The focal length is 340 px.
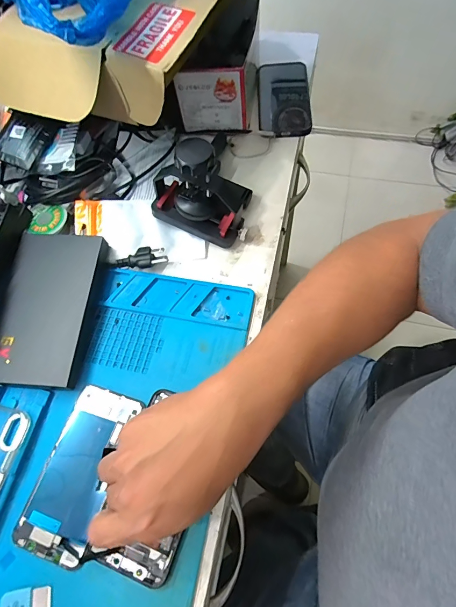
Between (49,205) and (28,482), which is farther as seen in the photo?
(49,205)

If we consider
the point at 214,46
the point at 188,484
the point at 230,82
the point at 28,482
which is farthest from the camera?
the point at 214,46

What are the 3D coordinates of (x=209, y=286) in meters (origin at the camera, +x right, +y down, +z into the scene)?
(-0.021, -0.020, 0.397)

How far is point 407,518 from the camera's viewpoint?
25.1 cm

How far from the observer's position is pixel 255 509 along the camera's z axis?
35.54 inches

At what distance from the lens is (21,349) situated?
0.361m

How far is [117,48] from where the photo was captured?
32.7 centimetres

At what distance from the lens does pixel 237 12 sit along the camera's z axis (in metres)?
0.491

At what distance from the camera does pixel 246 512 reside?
0.908m

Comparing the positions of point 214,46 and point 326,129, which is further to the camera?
point 326,129

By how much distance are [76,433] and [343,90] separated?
1.603 m

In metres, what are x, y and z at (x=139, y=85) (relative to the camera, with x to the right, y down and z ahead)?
(-0.087, -0.216, 0.339)

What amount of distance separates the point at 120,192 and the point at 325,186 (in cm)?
112.3

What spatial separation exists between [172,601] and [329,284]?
0.951 feet

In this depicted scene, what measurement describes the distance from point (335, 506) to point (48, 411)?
0.301 meters

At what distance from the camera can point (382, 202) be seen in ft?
4.473

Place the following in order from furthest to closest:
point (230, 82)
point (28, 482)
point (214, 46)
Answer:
point (214, 46) → point (230, 82) → point (28, 482)

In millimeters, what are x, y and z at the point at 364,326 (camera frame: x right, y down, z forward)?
(114, 20, 286)

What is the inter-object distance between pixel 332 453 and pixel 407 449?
0.793 feet

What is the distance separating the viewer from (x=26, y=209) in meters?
0.433

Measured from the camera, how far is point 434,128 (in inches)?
53.74

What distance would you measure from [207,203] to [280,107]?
1523mm
